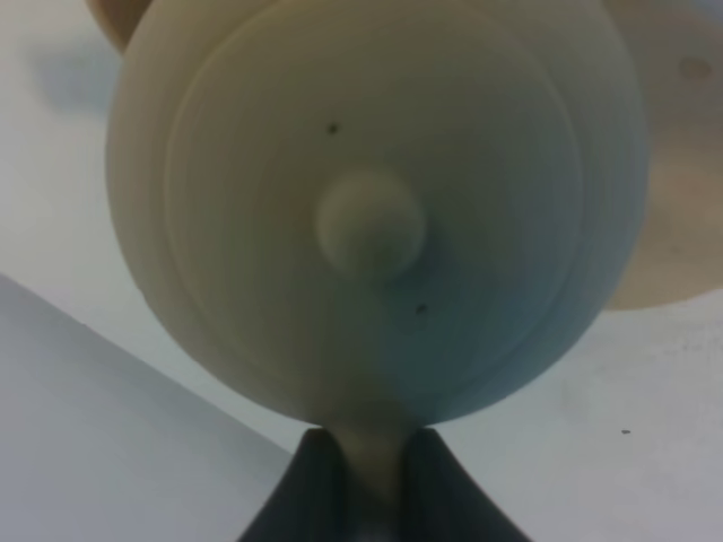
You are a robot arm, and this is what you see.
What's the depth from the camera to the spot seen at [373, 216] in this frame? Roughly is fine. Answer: 99 mm
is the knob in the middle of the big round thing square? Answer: no, the knob is round.
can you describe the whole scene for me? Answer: a pale, round object with a small knob in the middle fills much of the view, with the dark gripper tips at the bottom. behind it there's a white surface with a few small marks, a beige rounded shape on the right and a bit of brown at the top left. a plain grey area covers the lower left.
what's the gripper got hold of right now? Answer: it seems to be gripping a narrow part sticking out from a pale, round lid-like object.
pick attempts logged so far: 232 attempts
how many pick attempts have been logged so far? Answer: 232 attempts
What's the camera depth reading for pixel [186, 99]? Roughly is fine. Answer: 98 mm
